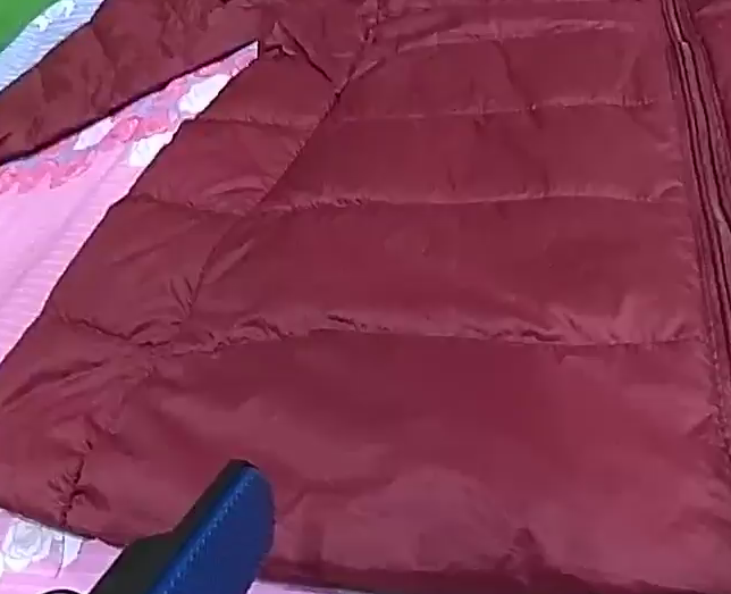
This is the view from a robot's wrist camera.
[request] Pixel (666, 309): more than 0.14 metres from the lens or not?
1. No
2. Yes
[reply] 2.
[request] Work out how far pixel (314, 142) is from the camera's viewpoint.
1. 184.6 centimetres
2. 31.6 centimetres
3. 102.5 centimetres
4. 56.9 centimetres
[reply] 2.
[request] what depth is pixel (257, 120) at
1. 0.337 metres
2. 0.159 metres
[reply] 1.
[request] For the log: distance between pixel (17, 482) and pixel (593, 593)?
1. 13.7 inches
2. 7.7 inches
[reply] 2.
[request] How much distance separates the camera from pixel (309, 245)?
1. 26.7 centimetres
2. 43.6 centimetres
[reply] 1.
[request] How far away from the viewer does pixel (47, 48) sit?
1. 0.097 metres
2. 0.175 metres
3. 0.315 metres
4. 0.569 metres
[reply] 4.
